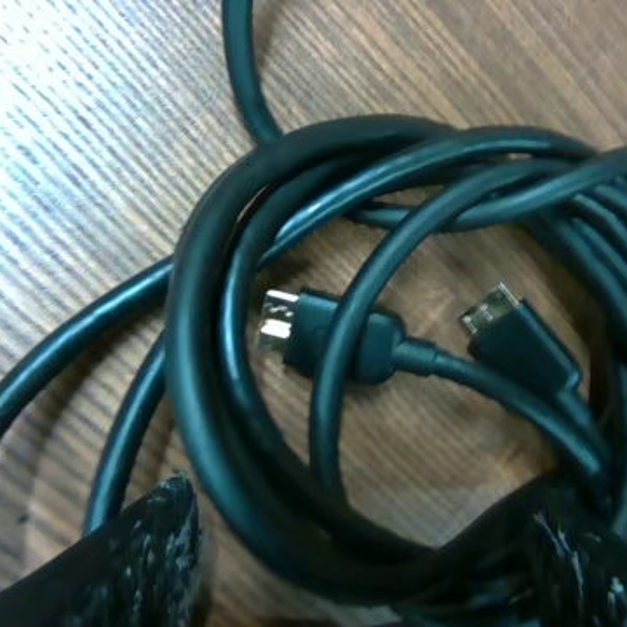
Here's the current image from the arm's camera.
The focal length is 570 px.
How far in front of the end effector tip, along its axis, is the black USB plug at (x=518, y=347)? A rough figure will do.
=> 4 cm
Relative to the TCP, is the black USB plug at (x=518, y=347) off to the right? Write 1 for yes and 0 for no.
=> 1
